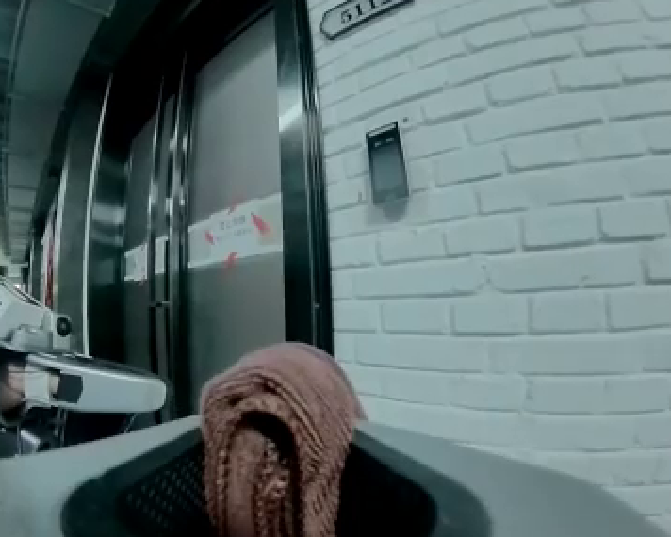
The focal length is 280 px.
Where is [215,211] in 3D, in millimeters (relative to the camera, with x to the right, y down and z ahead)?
(-499, -244, 1120)

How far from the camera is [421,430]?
49.2 cm

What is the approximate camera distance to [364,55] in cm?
58.8

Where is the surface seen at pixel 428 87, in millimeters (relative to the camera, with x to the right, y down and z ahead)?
(195, -355, 517)

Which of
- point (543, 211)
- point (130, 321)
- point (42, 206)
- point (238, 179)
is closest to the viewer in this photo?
point (543, 211)

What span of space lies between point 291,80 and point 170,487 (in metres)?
0.80

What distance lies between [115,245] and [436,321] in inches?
86.18

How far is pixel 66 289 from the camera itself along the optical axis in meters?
1.51

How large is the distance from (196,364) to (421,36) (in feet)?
4.55

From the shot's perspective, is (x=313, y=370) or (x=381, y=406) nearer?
(x=313, y=370)

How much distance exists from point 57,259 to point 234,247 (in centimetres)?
170.2

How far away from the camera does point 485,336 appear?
45.6 cm

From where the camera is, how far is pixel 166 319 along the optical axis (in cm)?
116.6

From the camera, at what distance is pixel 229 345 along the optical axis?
1.03 meters

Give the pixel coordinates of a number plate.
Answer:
(364,6)

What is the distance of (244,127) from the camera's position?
105.3 cm

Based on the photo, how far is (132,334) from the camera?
5.007 feet

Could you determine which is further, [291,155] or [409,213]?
[291,155]
